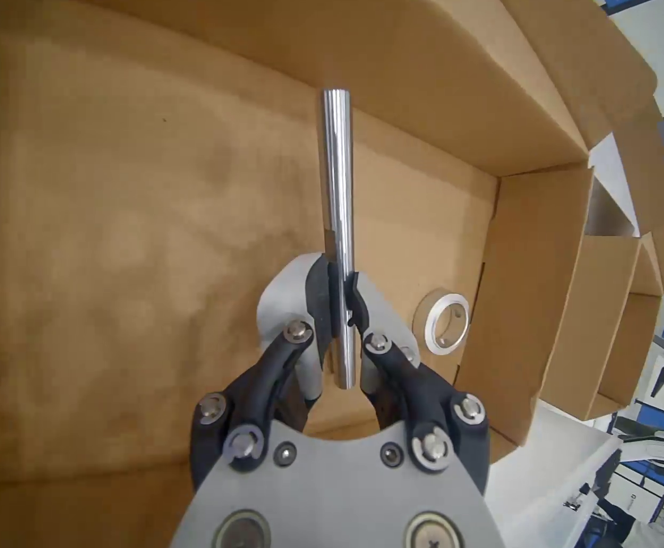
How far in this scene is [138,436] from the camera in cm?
11.9

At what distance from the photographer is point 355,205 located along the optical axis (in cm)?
16.7

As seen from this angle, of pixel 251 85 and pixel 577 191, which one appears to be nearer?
pixel 251 85

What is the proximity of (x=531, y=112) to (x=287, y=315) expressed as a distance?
163 millimetres

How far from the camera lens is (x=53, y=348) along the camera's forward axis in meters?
0.101

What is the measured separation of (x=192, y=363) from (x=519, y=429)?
238mm

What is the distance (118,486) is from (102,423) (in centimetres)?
3.1

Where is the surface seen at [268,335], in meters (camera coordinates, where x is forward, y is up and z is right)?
(0.097, -0.024, -0.024)

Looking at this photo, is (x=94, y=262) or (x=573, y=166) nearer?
(x=94, y=262)

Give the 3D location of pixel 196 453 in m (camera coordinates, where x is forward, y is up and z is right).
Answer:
(0.061, -0.045, -0.034)

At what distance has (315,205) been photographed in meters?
0.154

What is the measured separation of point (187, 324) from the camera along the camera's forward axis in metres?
0.129

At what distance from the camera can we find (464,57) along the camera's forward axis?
0.336ft

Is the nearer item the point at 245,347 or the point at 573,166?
the point at 245,347

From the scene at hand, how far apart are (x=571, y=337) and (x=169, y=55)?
436 mm

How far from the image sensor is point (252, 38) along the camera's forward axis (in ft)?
0.348

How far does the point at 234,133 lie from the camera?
125 millimetres

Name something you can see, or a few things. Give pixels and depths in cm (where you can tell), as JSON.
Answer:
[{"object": "small metal ring", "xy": [445, 323]}, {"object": "metal rod", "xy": [336, 179], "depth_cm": 10.7}]
